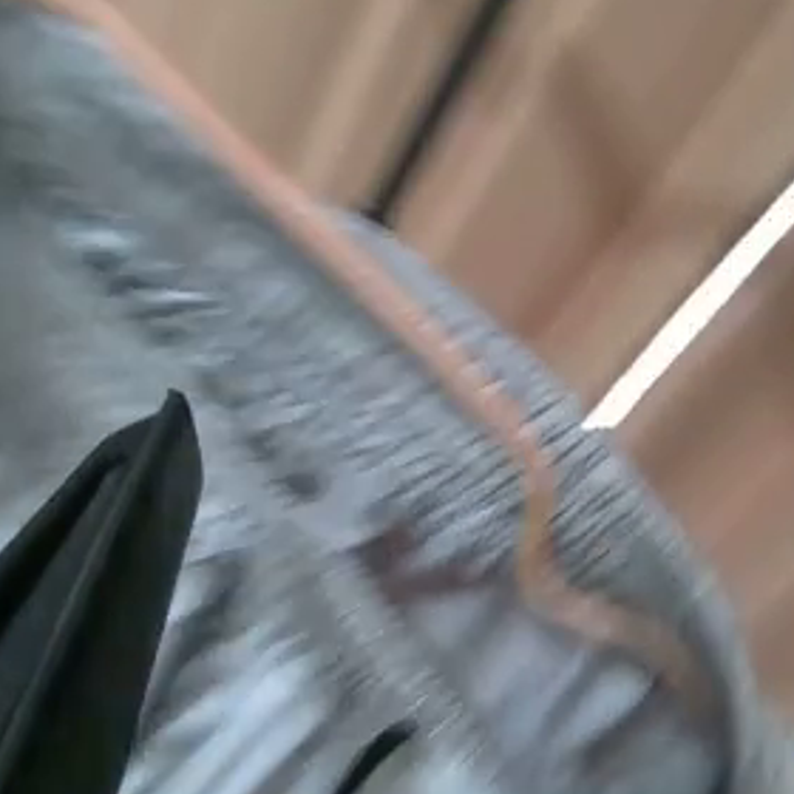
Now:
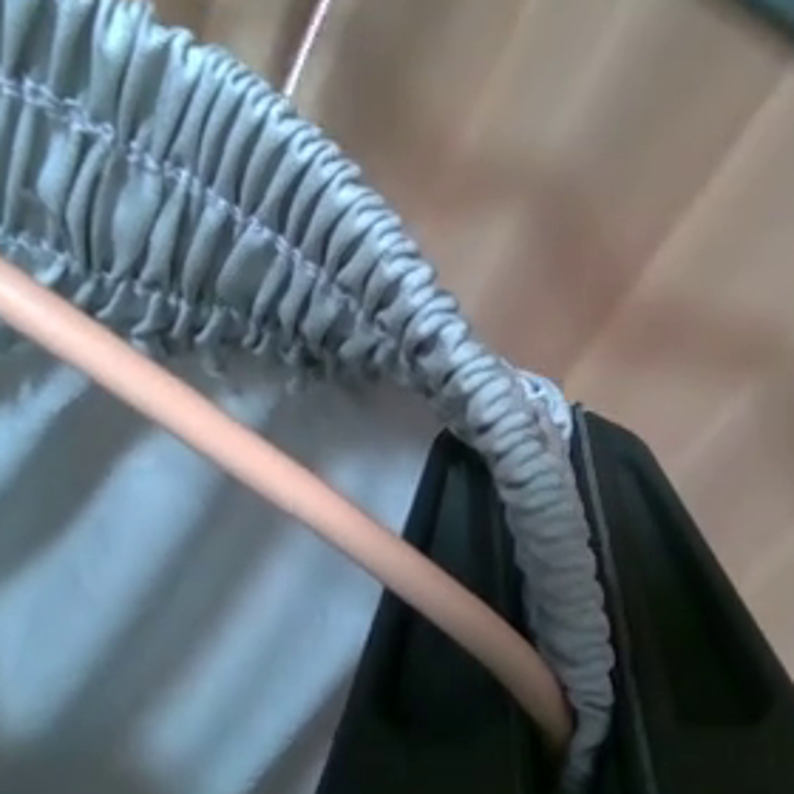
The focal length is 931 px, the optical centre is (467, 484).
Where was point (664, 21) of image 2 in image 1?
out of view
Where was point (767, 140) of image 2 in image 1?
out of view
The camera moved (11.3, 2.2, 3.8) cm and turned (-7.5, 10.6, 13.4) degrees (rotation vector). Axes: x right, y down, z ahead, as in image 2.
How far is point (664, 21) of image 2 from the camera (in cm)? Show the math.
Match in image 1: out of view, so can't triangulate
Estimated depth ≈ 54.4 cm
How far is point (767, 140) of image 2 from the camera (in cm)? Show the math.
Match in image 1: out of view, so can't triangulate
Estimated depth ≈ 55.2 cm
